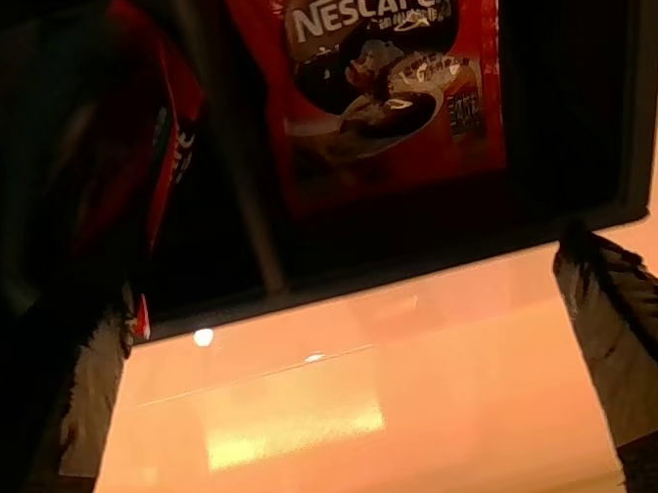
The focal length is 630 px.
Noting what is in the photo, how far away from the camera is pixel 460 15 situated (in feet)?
0.528

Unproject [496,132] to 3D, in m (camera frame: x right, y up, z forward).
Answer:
(0.046, 0.031, 0.178)

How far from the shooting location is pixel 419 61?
0.166 metres

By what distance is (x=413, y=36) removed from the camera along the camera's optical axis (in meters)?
0.162

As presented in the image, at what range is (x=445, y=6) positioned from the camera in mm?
159

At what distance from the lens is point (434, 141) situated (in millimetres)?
177

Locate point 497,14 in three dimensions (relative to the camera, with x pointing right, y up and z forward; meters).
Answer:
(0.043, 0.060, 0.168)

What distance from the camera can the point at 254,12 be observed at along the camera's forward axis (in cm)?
15.3

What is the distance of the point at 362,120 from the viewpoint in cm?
17.1

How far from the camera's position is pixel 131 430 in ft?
1.064

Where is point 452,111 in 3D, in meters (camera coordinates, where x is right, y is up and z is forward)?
(0.033, 0.036, 0.174)

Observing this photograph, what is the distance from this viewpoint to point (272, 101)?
165 millimetres

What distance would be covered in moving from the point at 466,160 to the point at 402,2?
0.048m
